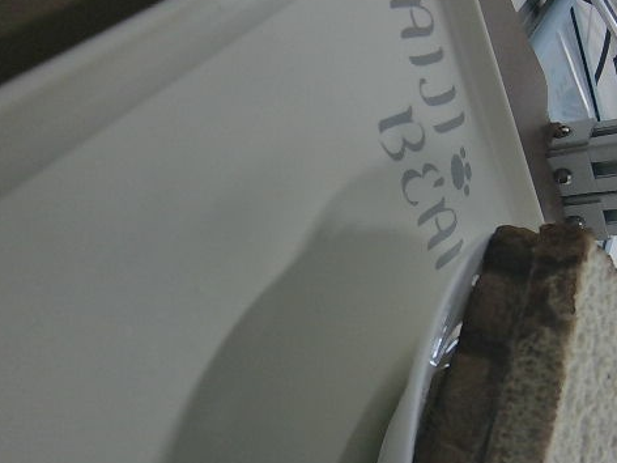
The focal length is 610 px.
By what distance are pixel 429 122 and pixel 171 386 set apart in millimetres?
152

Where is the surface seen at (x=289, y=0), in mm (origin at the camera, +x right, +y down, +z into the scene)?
(-5, -66, 180)

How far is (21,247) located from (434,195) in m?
0.163

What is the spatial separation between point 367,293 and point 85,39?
11.2 centimetres

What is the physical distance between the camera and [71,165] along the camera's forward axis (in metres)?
0.124

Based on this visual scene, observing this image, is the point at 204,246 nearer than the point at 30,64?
No

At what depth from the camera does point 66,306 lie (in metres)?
0.119

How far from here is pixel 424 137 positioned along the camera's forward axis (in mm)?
237

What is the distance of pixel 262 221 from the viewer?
0.164 m

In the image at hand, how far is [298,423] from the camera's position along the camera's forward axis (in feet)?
0.546

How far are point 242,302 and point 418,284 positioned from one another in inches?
3.56

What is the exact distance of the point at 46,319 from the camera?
0.116 meters

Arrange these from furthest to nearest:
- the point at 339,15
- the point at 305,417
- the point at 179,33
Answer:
the point at 339,15 > the point at 305,417 > the point at 179,33

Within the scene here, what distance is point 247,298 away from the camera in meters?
0.157

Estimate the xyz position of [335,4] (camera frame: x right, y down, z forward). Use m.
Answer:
(0.009, -0.072, 0.198)

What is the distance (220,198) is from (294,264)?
0.032 meters

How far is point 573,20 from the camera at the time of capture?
691mm

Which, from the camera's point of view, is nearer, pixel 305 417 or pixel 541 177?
pixel 305 417

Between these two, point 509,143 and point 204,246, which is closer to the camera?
point 204,246

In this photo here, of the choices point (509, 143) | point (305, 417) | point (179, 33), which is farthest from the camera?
point (509, 143)

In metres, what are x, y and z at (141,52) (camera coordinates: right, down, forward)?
(-0.036, -0.038, 0.136)

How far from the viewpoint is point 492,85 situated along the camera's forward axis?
0.886 feet

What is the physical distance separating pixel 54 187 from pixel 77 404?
0.138ft
